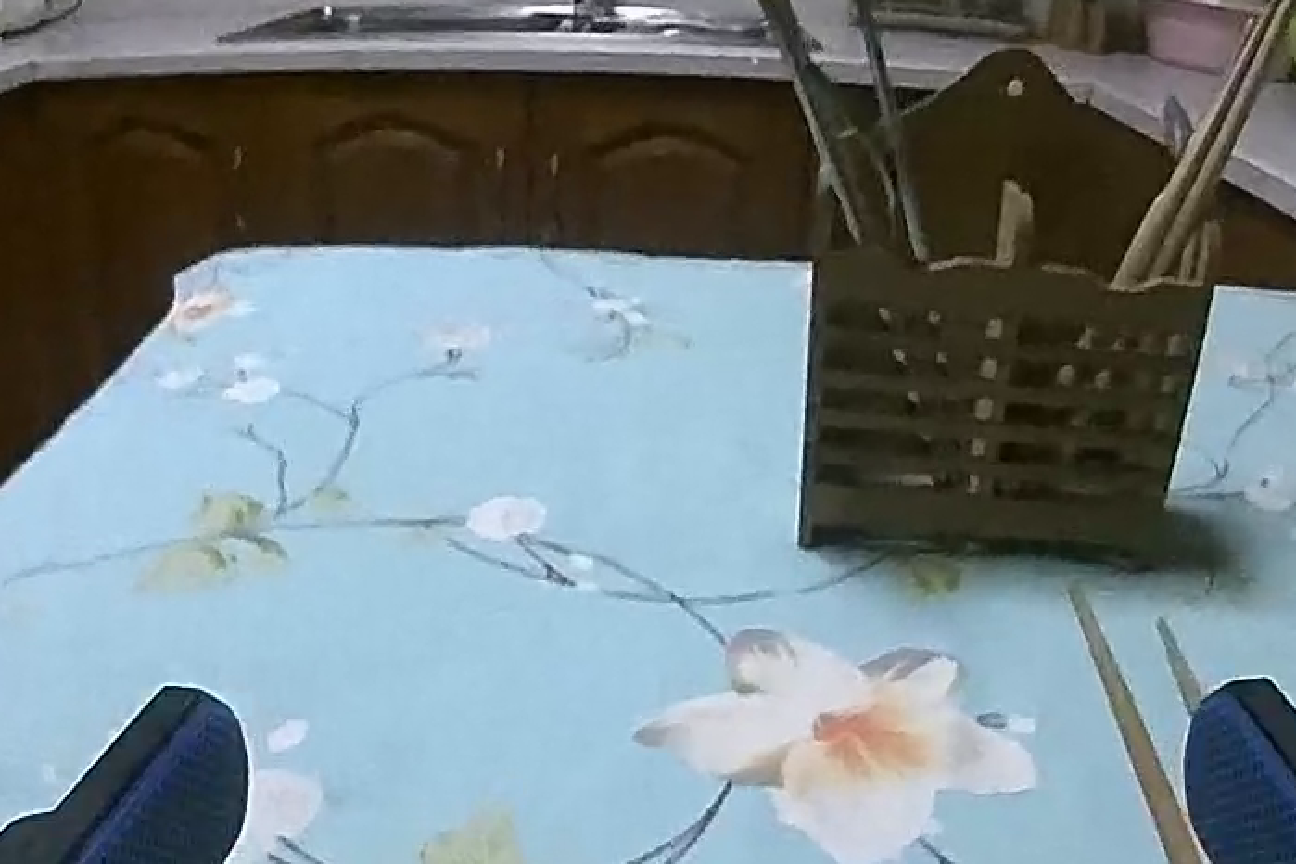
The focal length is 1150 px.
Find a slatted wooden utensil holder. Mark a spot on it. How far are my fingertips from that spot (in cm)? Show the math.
Where the fingertips would meet: pixel (702, 663), depth ≈ 13.1 cm
Slatted wooden utensil holder: pixel (981, 397), depth ≈ 40.2 cm
Ahead = object depth - fingertip depth = 40.2 - 13.1 = 27.1 cm
Right of the fingertips ≈ 10.0 cm
Down from the fingertips ≈ -2.3 cm
Total distance = sqrt(ahead^2 + right^2 + down^2) = sqrt(27.1^2 + 10.0^2 + (-2.3)^2) = 29.0 cm
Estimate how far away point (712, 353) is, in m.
0.599
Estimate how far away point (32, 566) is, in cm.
36.9
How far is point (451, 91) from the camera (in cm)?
137.8
